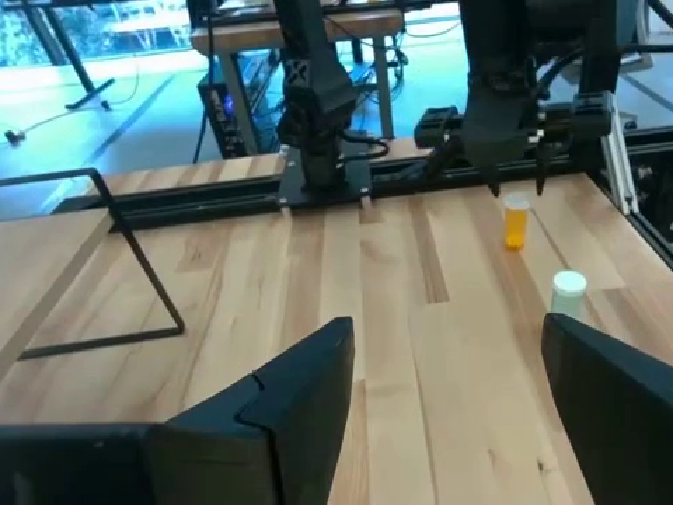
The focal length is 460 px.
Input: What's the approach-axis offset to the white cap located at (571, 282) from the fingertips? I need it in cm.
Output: 25.2 cm ahead.
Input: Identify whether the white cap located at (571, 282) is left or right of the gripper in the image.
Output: Easy: right.
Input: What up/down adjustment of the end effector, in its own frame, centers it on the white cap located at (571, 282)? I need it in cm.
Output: Move 9.4 cm down.
